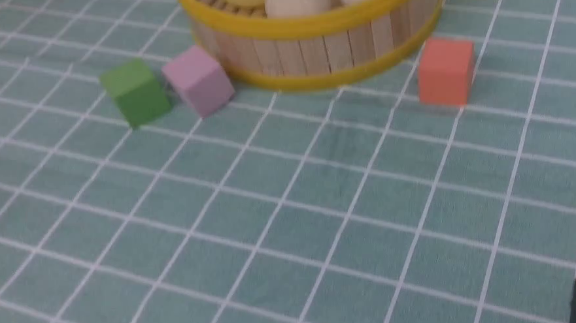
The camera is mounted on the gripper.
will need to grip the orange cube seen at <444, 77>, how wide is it approximately 3.8 centimeters
